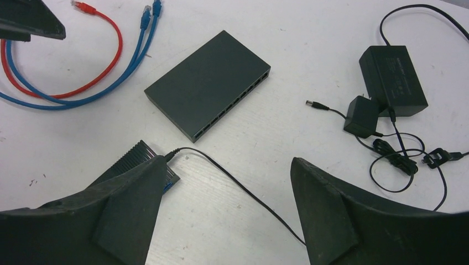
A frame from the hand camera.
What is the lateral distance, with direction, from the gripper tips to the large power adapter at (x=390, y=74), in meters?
0.231m right
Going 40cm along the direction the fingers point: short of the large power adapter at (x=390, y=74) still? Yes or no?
no
